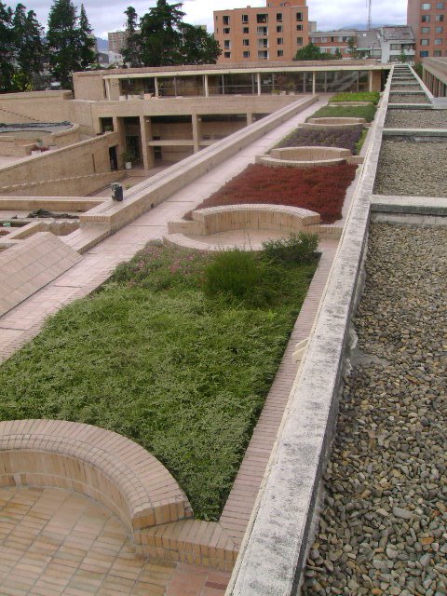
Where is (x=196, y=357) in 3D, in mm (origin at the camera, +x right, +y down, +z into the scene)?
(-332, 716, 7309)

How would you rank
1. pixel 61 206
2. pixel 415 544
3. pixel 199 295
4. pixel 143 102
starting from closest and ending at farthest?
1. pixel 415 544
2. pixel 199 295
3. pixel 61 206
4. pixel 143 102

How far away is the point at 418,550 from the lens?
136 inches

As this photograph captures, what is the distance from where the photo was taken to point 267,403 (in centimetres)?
649

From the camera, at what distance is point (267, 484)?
356 cm

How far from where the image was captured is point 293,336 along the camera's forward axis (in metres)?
7.85

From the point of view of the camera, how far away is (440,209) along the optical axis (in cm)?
979

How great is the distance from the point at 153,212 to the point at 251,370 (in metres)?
8.87

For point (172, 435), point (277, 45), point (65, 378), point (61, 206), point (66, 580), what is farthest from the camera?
point (277, 45)

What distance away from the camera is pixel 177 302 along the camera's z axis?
8914mm

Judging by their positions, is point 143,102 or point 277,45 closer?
point 143,102

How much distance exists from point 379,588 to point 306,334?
4759 millimetres

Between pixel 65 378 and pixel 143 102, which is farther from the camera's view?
pixel 143 102

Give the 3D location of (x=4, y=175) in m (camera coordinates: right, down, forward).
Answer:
(-8.06, -4.50, 22.19)

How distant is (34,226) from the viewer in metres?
13.9

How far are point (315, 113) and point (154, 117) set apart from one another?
15596 millimetres

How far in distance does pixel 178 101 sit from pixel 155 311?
32.3 m

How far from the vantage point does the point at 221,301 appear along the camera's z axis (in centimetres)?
882

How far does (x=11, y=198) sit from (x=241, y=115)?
2462cm

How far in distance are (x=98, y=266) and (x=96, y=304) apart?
2451mm

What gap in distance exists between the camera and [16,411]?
6.50 m

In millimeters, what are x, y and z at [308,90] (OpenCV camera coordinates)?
(5904, -14358, 41844)
